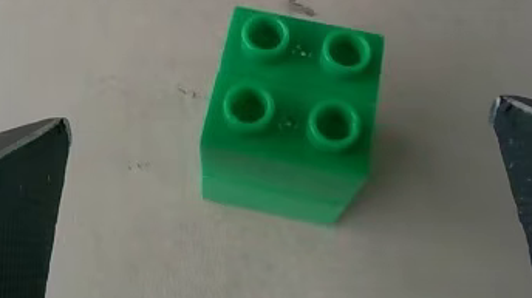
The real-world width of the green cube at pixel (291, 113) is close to 30 millimeters.
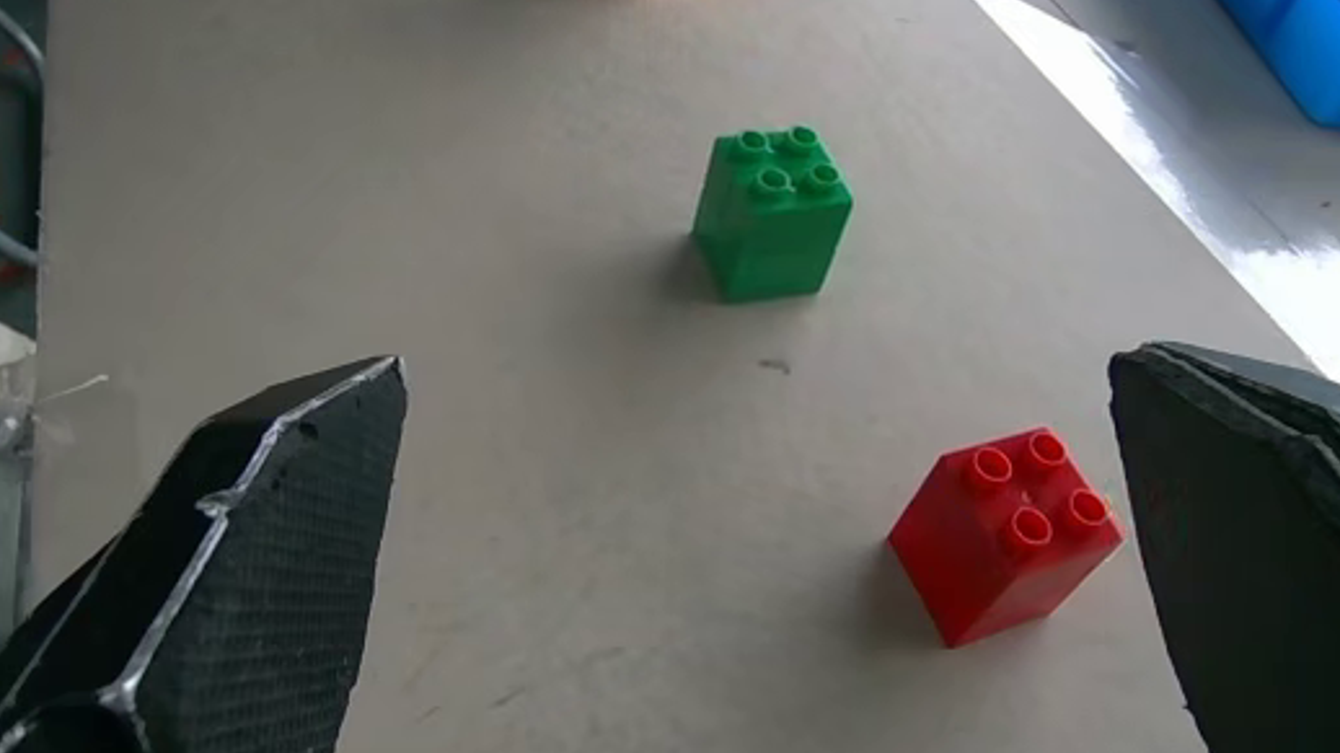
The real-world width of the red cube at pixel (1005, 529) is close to 46 millimeters.
